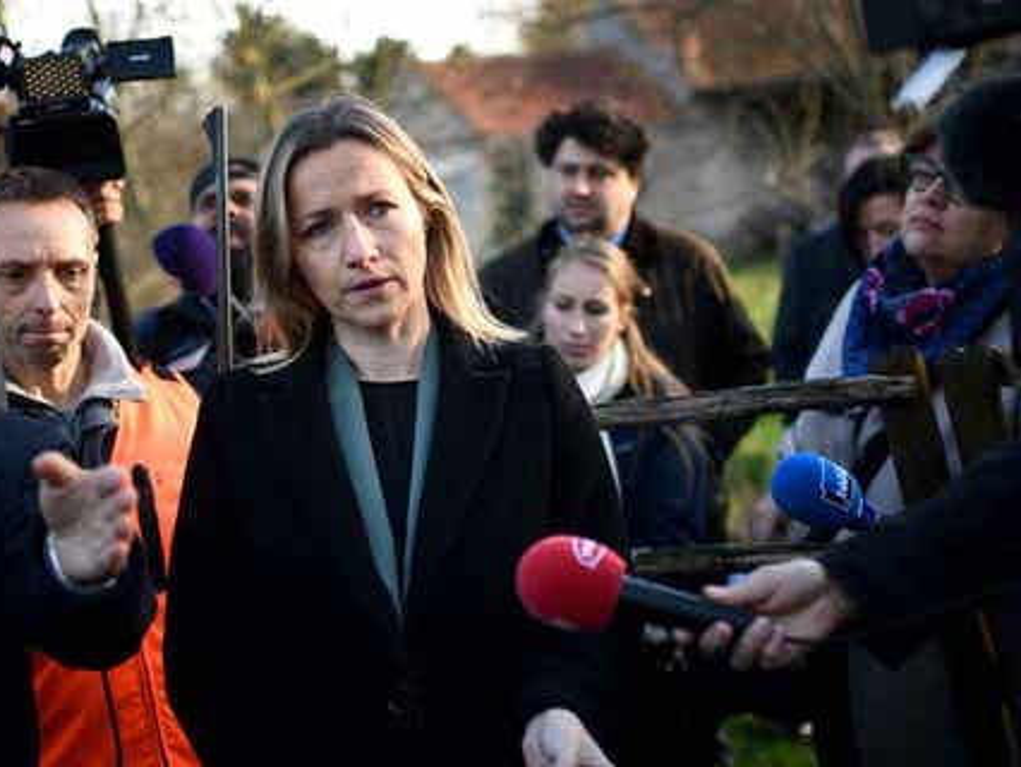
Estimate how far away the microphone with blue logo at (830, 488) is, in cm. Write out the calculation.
Edges: (775, 464), (876, 522)
Physical span: about 24.9 cm
Span in pixels = sqrt((876 - 775)^2 + (522 - 464)^2) = 116 px
Focal length: about 1830 px
Depth = focal length * physical span / span in pixels = 1830 * 24.9 / 116 = 392.8 cm
